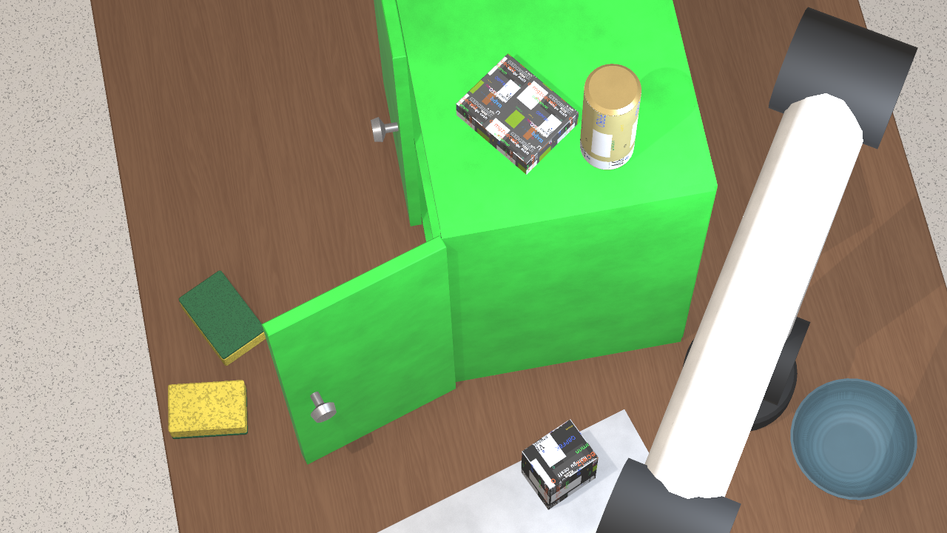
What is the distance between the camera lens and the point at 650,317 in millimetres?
2466

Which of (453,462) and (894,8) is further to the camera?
(894,8)

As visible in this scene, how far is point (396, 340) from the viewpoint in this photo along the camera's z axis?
7.531 feet

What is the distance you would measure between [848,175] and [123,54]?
3.473 feet

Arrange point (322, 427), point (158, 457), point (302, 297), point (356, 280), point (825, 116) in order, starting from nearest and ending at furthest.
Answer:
point (825, 116)
point (356, 280)
point (322, 427)
point (302, 297)
point (158, 457)

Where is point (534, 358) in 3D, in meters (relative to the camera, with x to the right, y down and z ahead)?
(0.070, 0.105, 2.525)

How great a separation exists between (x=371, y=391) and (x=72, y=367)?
3.372 ft

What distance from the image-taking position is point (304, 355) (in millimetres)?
2196

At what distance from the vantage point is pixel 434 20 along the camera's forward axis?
7.269 ft

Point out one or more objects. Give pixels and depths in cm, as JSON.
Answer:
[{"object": "sponge", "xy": [207, 409], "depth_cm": 251.1}, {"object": "bowl", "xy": [854, 439], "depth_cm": 251.7}]

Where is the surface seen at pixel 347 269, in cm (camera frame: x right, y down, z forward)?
(-14.9, 0.3, 260.4)

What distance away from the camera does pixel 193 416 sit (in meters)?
2.508

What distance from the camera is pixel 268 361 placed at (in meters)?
2.564

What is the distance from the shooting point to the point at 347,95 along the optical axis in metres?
2.684

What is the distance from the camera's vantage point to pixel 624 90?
2.037 metres

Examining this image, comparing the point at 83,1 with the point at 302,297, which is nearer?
the point at 302,297

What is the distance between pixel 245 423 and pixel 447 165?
0.504 meters

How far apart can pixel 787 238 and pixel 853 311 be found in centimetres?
63.9
